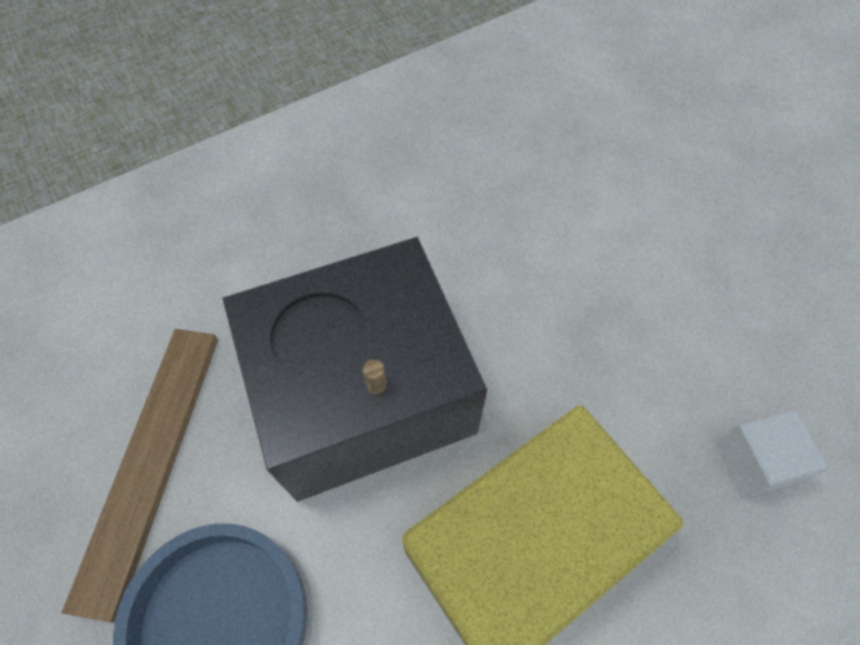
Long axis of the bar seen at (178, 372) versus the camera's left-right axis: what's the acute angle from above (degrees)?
81
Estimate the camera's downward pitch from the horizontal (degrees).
62
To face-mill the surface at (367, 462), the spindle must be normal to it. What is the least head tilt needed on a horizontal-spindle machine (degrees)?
0
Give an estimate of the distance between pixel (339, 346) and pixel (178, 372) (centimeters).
9.8
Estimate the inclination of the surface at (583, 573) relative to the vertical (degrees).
90
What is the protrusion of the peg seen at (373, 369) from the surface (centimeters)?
1.5
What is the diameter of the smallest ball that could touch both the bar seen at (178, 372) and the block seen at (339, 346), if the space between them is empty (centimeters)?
2.1
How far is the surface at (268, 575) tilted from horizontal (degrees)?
0
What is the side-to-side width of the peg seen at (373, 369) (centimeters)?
0.8
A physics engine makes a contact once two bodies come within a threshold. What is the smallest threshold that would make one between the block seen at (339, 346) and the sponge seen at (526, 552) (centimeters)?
2.2
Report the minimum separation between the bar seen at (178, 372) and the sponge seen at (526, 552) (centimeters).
11.2
